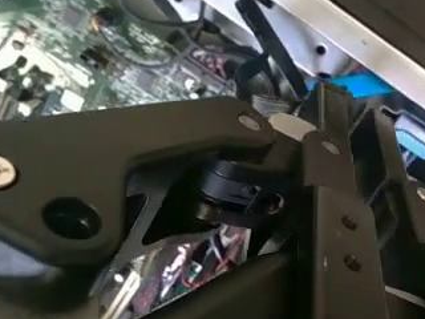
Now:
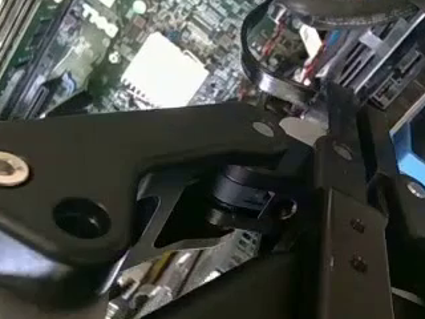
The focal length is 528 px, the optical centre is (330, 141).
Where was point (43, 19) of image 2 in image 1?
hidden
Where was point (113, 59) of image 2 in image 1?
hidden
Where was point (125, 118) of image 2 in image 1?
on the gripper
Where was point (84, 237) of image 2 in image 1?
on the gripper
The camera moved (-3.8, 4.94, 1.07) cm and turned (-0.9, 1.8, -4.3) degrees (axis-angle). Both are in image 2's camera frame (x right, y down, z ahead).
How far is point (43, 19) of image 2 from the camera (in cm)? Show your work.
In image 1: hidden, so can't triangulate
Depth by eye: about 33.2 cm
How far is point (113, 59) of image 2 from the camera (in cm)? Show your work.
In image 1: hidden, so can't triangulate
Depth by eye: about 35.4 cm
